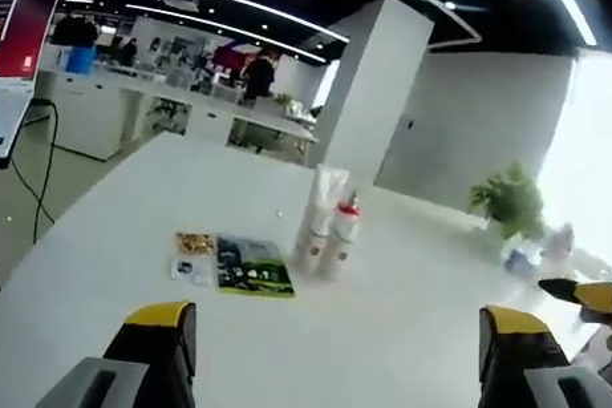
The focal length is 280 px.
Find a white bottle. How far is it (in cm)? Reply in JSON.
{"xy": [347, 213], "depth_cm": 48.9}
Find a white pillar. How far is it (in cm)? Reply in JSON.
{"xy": [388, 33], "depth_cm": 266.5}
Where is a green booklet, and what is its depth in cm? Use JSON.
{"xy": [252, 269], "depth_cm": 43.0}
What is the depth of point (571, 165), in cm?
181.8
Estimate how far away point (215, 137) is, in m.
2.25
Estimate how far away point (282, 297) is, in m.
0.39
